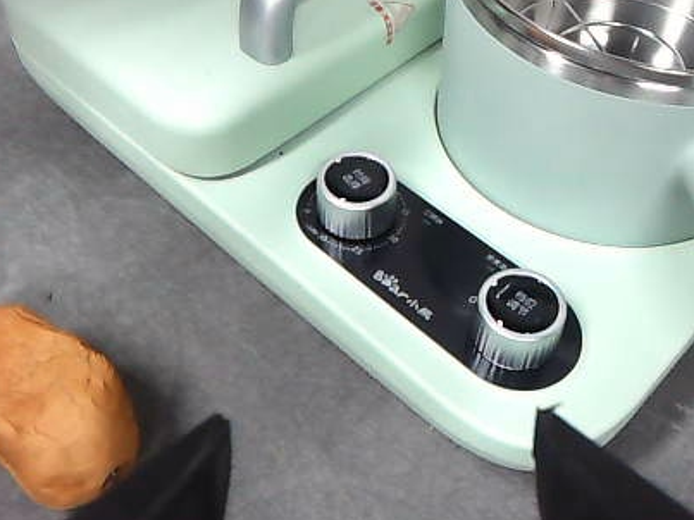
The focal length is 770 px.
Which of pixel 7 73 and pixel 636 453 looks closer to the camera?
pixel 636 453

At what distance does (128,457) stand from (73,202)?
0.16 metres

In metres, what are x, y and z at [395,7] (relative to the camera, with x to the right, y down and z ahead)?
(0.023, -0.118, 0.363)

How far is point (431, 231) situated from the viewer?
32.2 cm

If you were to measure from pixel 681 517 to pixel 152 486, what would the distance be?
0.06 metres

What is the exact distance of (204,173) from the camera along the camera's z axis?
335 mm

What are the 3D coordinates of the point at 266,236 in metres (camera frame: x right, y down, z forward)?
(-0.033, -0.010, 0.321)

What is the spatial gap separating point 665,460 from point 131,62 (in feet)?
0.92

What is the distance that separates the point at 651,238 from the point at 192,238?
21.6 cm

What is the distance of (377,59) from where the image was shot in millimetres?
364

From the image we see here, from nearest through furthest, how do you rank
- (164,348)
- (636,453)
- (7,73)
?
1. (636,453)
2. (164,348)
3. (7,73)

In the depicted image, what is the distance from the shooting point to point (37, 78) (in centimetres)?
39.9

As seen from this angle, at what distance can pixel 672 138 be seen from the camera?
0.873 ft

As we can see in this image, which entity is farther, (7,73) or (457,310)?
(7,73)

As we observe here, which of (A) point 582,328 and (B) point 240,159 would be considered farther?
(B) point 240,159

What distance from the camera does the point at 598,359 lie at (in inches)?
11.26

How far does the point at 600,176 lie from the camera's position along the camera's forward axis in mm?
288

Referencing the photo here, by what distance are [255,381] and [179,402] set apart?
1.29 inches

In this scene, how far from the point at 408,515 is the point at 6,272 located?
0.22 m

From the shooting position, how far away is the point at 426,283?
30.6cm

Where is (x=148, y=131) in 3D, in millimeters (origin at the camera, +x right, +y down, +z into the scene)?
(-84, -55, 334)

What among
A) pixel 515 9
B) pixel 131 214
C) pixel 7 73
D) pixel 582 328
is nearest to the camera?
pixel 515 9

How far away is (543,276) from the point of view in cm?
28.6
